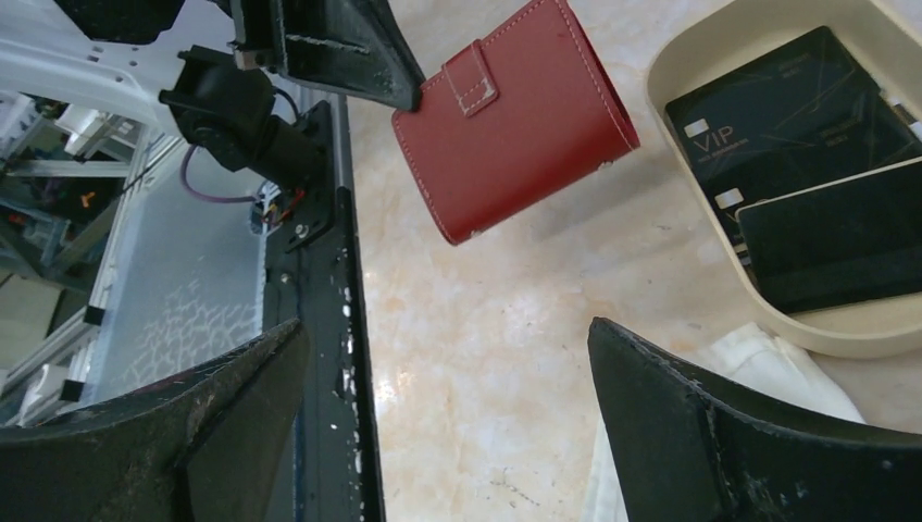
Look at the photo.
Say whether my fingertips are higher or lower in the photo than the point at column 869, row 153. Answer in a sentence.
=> In the photo, the fingertips appear lower than the point at column 869, row 153.
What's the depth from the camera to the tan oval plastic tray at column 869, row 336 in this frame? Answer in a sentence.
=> The tan oval plastic tray at column 869, row 336 sits 16.7 cm from the camera.
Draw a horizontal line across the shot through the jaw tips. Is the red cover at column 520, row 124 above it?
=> Yes.
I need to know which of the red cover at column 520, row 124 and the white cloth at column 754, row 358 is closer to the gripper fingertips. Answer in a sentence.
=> Measured against the red cover at column 520, row 124 and the white cloth at column 754, row 358, the gripper tips sit closer to the red cover.
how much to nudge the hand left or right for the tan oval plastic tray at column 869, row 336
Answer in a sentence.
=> The left-right offset of the tan oval plastic tray at column 869, row 336 with respect to the end effector is 15.1 cm right.
